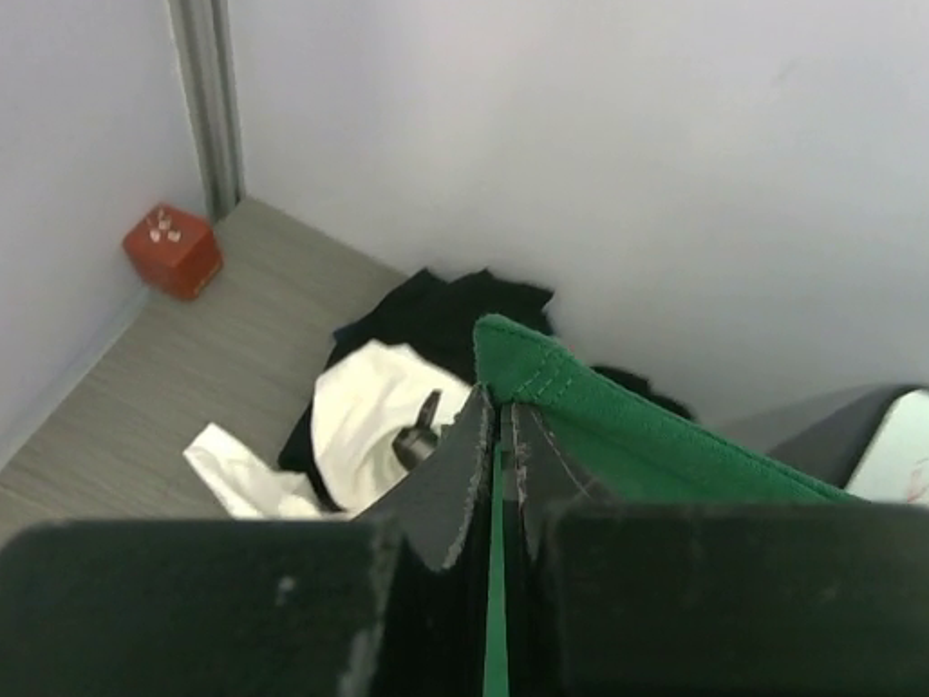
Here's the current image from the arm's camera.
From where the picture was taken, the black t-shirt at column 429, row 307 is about 598 mm away.
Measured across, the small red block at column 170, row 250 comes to 77 mm.
